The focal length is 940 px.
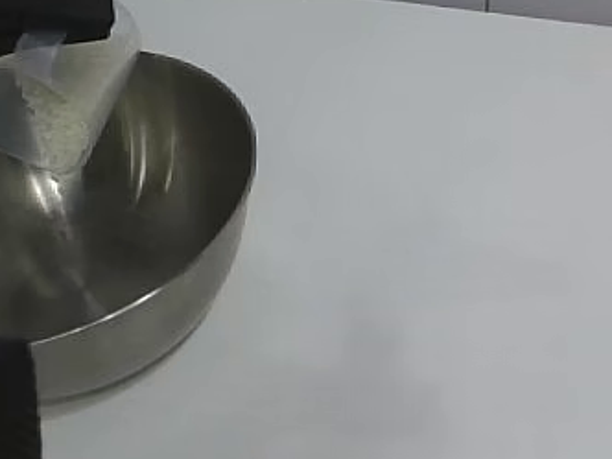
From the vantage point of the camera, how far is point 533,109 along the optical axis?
629mm

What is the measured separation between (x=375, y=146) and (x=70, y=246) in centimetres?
20.0

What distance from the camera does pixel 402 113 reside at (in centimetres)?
63.5

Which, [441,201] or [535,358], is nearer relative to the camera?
[535,358]

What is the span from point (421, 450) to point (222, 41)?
15.34 inches

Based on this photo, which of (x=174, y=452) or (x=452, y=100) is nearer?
(x=174, y=452)

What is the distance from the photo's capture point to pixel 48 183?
0.545m

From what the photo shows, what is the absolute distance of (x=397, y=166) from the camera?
0.591 metres

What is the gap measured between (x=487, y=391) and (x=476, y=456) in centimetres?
3.7

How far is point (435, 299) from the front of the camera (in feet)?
1.659

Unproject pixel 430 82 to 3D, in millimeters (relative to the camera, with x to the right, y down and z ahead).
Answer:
(88, -105, 662)

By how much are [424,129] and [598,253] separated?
0.150m

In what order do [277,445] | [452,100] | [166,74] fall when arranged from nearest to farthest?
[277,445]
[166,74]
[452,100]

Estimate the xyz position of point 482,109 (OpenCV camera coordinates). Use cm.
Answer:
(11.9, -8.1, 63.2)

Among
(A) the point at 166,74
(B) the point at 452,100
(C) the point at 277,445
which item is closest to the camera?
(C) the point at 277,445

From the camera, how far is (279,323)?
500mm

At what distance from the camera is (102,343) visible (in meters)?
0.418

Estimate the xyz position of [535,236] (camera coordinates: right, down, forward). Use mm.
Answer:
(131, 4, 537)

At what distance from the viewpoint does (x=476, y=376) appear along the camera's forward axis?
466 mm

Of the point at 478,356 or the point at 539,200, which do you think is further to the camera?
the point at 539,200

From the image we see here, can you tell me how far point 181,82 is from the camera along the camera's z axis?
518 millimetres

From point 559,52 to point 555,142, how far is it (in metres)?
0.111

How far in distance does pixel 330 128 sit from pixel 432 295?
0.165 meters
